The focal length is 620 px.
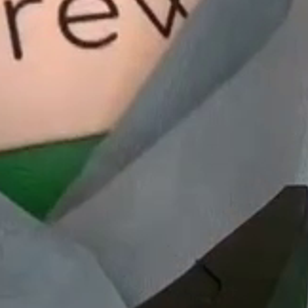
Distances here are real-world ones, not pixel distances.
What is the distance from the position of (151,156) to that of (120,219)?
0.021 metres

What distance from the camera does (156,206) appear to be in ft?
0.634

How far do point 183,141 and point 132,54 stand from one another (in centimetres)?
3.4

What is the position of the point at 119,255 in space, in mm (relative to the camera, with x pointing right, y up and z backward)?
(-9, -30, -193)

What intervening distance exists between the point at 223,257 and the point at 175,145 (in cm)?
11.9

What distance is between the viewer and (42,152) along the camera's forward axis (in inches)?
8.03

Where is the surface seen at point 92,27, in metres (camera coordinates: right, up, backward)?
(-0.019, 0.041, -0.204)

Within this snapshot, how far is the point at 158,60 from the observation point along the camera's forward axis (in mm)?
204

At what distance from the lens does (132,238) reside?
7.59 inches

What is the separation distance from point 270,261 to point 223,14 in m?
0.138

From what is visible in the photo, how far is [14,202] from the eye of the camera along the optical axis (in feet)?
0.668

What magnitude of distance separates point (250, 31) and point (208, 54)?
16 mm

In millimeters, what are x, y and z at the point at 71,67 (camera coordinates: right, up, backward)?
(-25, 28, -204)

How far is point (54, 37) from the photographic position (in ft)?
0.670

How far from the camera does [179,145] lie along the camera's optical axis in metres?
0.196

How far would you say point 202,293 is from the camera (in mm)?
69

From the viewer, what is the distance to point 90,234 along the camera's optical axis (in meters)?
0.196
